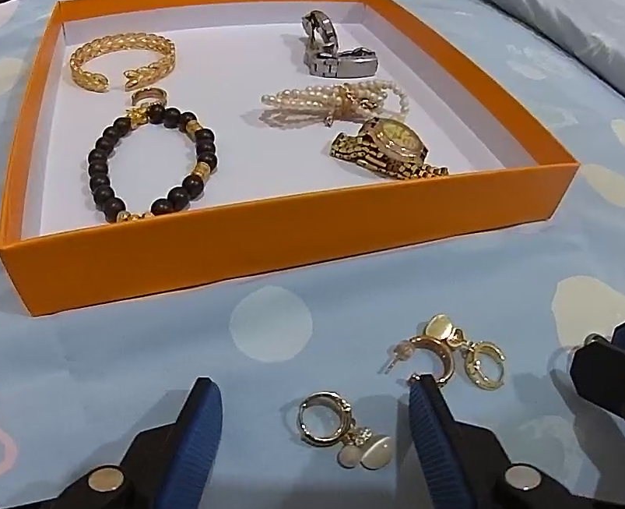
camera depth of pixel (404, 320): 14.8 cm
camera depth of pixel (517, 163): 20.4 cm
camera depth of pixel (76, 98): 20.8 cm
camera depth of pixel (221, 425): 11.8 cm
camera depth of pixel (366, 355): 13.9 cm
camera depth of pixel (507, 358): 14.3 cm
